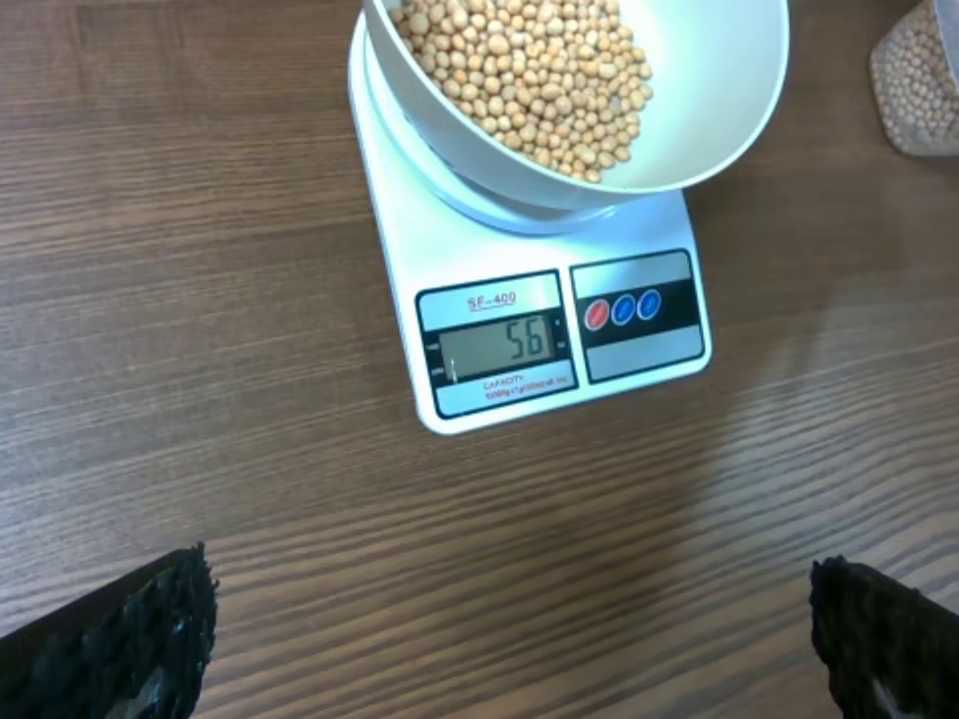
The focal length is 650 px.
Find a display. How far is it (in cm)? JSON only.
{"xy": [512, 342], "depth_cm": 28.6}
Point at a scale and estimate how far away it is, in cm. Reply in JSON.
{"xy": [552, 296], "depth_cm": 29.3}
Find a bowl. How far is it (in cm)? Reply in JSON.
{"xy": [712, 40], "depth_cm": 28.0}
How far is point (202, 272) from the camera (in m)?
0.263
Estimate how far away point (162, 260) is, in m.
0.258
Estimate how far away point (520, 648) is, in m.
0.289
